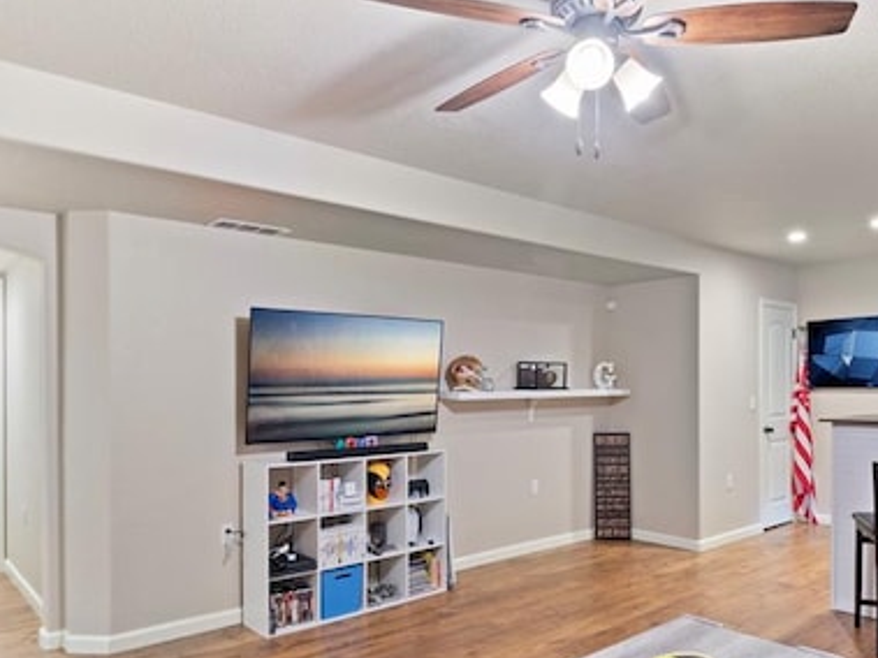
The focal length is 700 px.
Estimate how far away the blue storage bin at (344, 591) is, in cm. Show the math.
Edge pixels: (341, 566), (341, 617)
Actual span ≈ 30.1 cm
Span in pixels = 617 - 566 = 51 px
Distance from the camera = focal length * actual span / span in pixels = 700 * 30.1 / 51 = 413.1 cm
